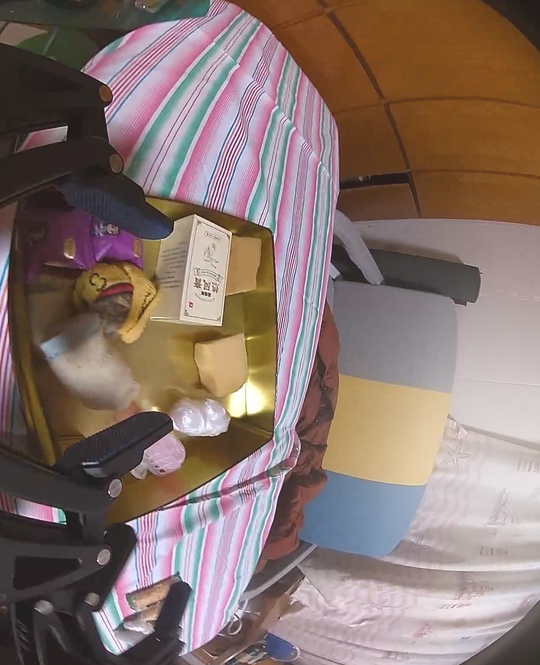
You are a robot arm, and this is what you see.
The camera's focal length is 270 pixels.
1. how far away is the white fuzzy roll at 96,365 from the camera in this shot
15 cm.
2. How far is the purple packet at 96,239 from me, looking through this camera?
16 cm.
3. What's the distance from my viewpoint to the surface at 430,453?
81 cm.
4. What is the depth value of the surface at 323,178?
53 cm.
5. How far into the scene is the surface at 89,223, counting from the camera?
15 cm.
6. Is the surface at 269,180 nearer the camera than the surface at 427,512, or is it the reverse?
The surface at 269,180.
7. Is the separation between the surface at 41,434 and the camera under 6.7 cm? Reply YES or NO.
NO.
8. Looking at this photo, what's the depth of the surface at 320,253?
52 cm.
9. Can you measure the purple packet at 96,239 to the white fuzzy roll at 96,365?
9 cm.
